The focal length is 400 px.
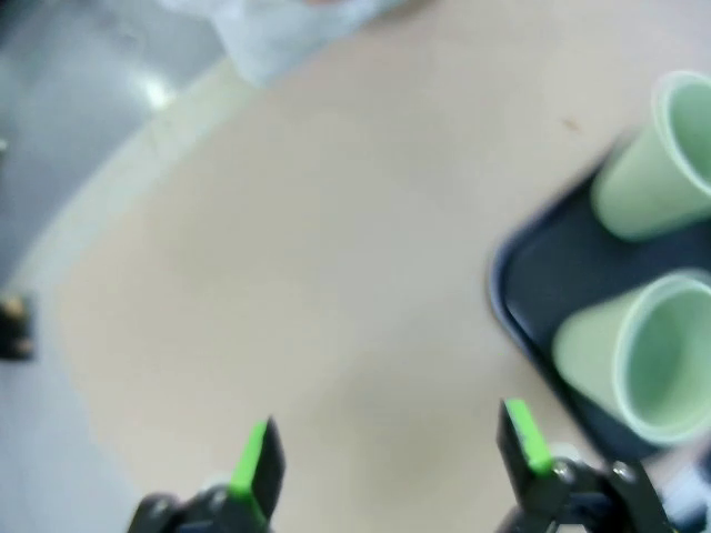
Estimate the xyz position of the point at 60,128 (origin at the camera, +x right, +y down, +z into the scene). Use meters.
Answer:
(-1.515, -0.739, 1.568)

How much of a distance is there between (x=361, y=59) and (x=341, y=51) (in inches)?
1.02

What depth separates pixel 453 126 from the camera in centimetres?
35.2

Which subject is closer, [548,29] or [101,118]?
[548,29]

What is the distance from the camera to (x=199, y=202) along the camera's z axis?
388 mm

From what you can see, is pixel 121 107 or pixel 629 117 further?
pixel 121 107

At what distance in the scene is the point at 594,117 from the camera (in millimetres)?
328

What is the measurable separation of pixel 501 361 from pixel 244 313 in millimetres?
232

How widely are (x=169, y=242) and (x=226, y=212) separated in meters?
0.072

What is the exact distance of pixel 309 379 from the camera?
344 mm

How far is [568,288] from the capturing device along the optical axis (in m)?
0.313

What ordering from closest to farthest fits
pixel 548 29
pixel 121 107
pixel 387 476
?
pixel 387 476, pixel 548 29, pixel 121 107

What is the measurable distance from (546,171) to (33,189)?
7.232 feet

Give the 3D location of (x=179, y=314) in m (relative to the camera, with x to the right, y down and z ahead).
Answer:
(-0.177, 0.042, 0.375)

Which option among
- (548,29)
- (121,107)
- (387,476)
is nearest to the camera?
(387,476)

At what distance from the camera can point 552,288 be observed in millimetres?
316

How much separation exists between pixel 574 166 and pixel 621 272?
0.106 metres

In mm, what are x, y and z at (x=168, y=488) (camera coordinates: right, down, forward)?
(-201, 229, 354)

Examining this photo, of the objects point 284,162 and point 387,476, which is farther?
point 284,162

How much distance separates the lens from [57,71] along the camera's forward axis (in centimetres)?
167.6

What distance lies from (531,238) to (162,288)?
0.357 meters

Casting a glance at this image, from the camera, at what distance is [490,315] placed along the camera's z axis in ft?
1.063

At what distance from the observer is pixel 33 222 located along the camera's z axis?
1.505 metres
